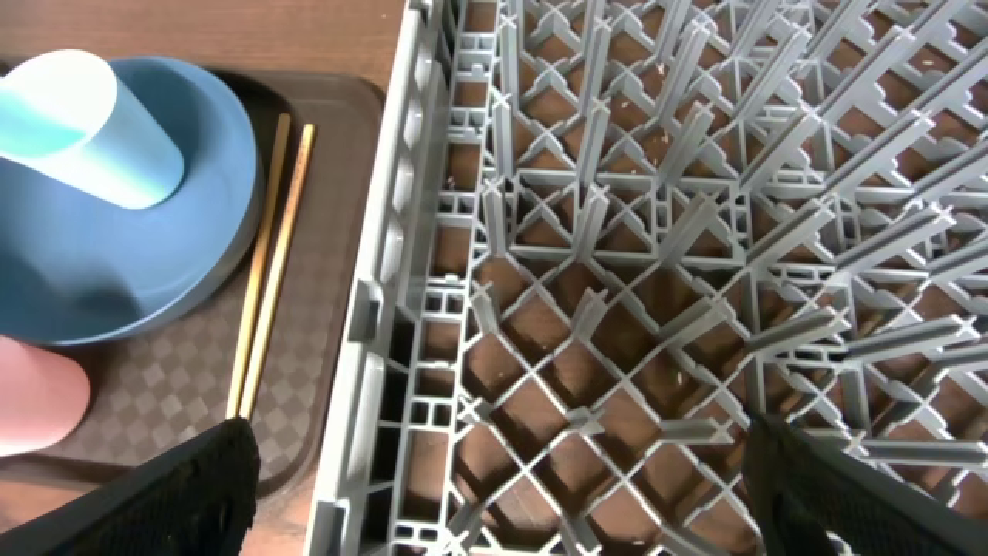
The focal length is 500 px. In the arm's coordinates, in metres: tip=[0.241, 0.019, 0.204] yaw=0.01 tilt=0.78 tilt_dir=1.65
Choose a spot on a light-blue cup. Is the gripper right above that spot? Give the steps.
Light-blue cup: pixel (101, 141)
Spot straight below the gripper: (514, 459)
Gap right in the image ≈ -0.229 m
Gap up in the image ≈ 0.166 m
Image right, in the arm's axes = (cos(yaw), sin(yaw)) = (cos(0.01), sin(0.01)) = (1.000, 0.010)
Image up, in the arm's axes = (-sin(yaw), cos(yaw)) = (-0.010, 1.000)
Move = gap right × image right + gap up × image up = -0.229 × (1.000, 0.010) + 0.166 × (-0.010, 1.000) = (-0.231, 0.164) m
Target = tip + move = (0.241, 0.019) + (-0.231, 0.164) = (0.010, 0.183) m
Distance to move = √((-0.231)² + 0.164²) = 0.283 m
Lined up (within 0.02 m)? 0.283 ≥ 0.02, so no
